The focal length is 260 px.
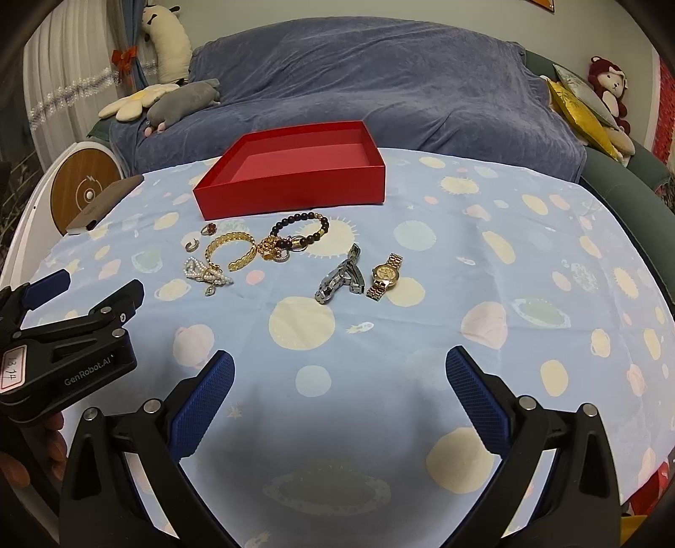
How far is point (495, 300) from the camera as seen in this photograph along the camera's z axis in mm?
195

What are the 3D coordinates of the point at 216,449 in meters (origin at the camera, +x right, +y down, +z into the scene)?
(-0.081, 0.117, 0.130)

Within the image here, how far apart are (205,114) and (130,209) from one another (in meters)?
0.856

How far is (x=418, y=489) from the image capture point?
4.34 inches

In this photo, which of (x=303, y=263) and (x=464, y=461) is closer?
(x=464, y=461)

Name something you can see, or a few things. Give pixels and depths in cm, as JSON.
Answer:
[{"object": "red box", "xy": [295, 186], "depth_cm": 28.7}]

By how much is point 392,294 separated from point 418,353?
59 mm

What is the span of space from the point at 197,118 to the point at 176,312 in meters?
1.120

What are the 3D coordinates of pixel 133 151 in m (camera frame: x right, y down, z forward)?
(-1.014, -0.608, 0.885)

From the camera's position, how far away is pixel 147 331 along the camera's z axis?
196 millimetres

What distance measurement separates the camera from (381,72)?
3.068 ft

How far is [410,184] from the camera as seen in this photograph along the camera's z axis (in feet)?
1.145

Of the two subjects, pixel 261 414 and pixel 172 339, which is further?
pixel 172 339

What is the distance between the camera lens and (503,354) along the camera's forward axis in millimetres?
168

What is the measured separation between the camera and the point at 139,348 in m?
0.182

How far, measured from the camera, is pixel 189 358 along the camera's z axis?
0.586 feet

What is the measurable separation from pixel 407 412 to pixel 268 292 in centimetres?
15.1

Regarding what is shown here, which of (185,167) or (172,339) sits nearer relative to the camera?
(172,339)
